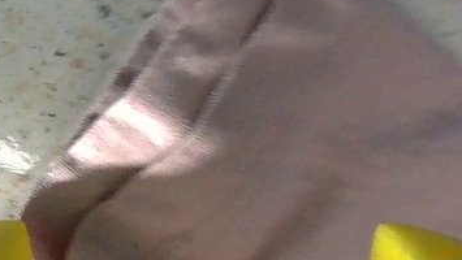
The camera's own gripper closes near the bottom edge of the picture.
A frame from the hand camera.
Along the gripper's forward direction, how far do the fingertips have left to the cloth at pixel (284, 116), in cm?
4.9cm
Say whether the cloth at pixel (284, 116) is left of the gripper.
No
